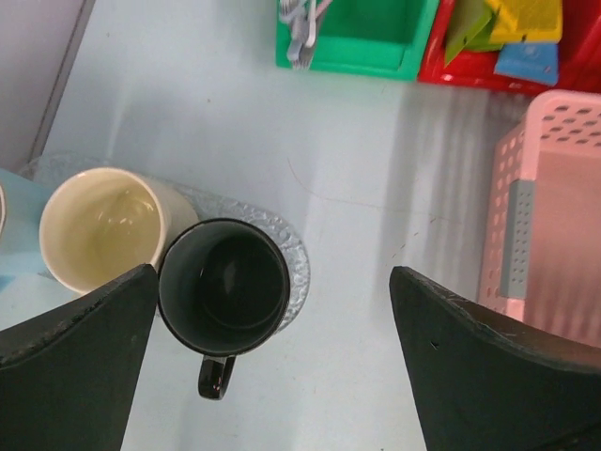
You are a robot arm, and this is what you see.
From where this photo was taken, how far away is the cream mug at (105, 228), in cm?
34.9
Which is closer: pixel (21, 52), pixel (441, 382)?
pixel (441, 382)
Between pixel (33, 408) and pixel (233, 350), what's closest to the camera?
pixel (33, 408)
